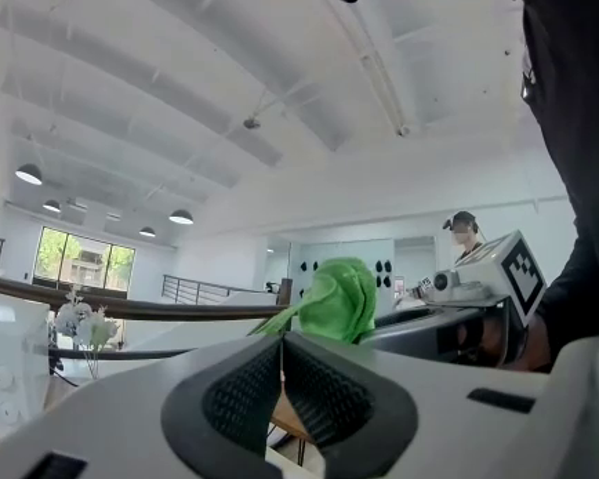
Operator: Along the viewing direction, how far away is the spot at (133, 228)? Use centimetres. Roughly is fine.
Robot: Its depth is about 491 cm.
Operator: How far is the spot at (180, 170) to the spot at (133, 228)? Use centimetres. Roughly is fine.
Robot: Roughly 261 cm.
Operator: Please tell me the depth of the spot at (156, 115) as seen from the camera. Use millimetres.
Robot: The depth is 2681 mm.
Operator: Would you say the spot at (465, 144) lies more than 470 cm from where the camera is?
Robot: no
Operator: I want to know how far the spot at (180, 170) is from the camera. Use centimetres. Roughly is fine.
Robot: Looks like 401 cm.
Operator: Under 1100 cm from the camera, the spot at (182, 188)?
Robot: yes
